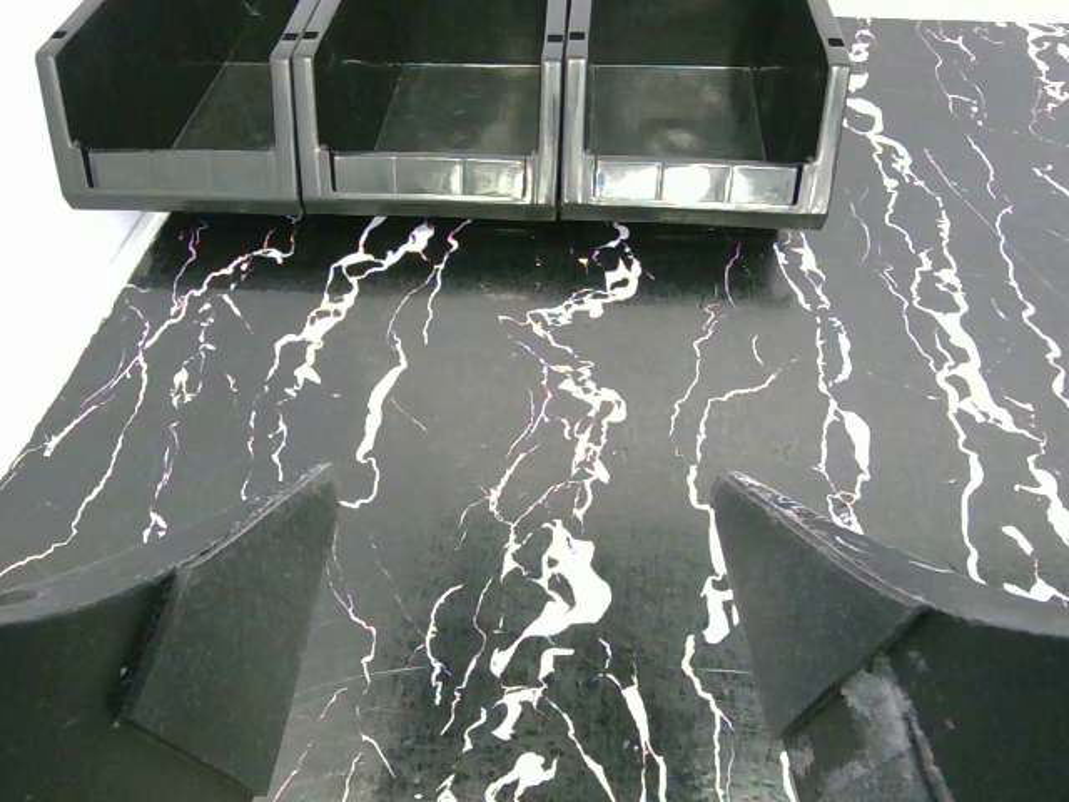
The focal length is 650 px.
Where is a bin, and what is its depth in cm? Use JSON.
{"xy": [428, 99], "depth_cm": 39.6}
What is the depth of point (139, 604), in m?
0.078
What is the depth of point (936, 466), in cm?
25.2
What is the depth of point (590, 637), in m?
0.222
